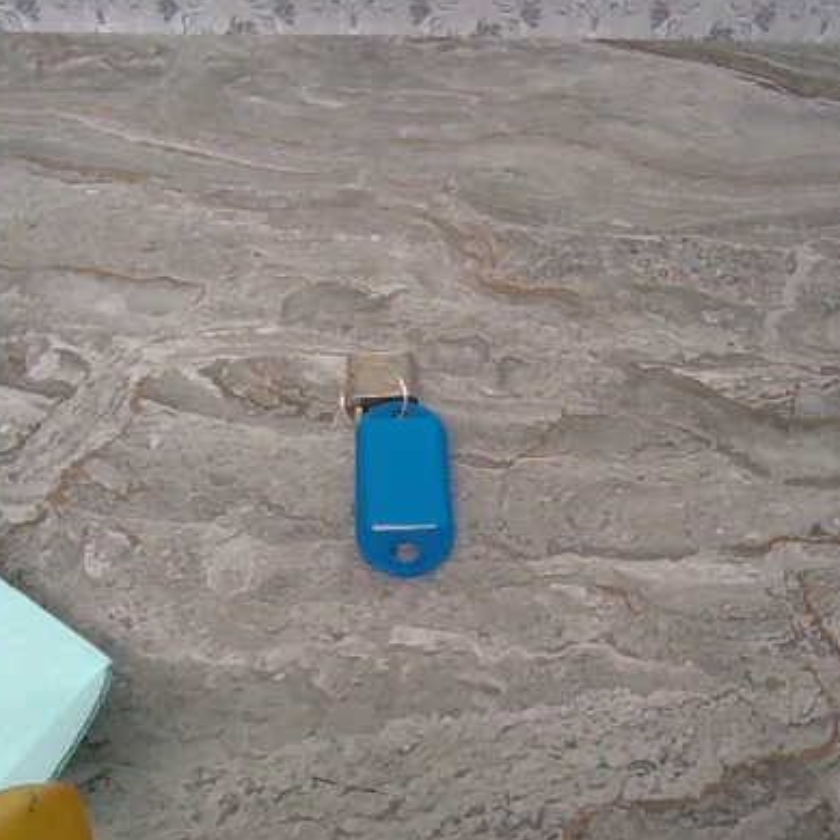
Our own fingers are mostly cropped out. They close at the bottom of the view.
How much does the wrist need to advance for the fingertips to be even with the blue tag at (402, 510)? 10.0 cm
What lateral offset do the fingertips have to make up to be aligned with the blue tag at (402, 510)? 2.1 cm left
